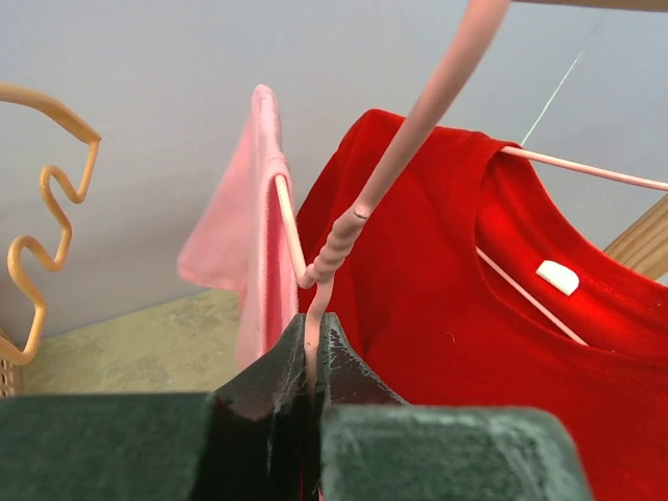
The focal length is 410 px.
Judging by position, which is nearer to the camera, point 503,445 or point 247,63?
point 503,445

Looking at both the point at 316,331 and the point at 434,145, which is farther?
the point at 434,145

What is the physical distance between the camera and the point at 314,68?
0.450 metres

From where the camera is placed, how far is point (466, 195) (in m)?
0.276

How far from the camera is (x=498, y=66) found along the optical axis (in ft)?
1.947

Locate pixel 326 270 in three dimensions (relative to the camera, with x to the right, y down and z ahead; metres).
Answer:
(-0.004, 0.005, 0.122)

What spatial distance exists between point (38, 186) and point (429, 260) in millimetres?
384

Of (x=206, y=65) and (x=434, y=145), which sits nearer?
(x=434, y=145)

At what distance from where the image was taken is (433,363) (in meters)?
0.384

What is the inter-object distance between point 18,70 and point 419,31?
404 millimetres

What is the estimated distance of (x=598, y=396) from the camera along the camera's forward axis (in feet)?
0.918

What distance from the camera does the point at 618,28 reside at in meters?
0.612

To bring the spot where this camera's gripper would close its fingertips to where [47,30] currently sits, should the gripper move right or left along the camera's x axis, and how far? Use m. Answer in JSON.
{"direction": "left", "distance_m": 0.218}

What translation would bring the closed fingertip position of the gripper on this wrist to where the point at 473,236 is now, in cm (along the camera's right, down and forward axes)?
(10.2, -3.7, 13.7)

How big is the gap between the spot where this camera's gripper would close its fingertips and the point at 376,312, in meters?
0.256

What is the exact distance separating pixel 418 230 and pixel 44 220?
0.389m

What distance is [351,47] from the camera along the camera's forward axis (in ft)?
1.483

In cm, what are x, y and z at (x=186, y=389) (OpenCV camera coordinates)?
(-20.5, 18.2, 54.1)

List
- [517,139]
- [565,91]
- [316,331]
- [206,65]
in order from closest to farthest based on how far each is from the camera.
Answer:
[316,331]
[206,65]
[565,91]
[517,139]

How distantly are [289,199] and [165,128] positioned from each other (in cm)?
31.4

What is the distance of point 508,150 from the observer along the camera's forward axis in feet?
0.820

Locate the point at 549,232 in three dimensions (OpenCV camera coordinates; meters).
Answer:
(0.139, -0.014, 0.267)

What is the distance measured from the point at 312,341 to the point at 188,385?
0.497m

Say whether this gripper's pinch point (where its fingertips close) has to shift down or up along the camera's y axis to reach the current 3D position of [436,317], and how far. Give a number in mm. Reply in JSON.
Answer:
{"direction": "down", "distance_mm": 30}

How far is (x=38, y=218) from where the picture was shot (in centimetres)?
42.0

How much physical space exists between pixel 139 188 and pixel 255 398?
1.460 ft

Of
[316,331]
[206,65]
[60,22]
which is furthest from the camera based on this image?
[206,65]
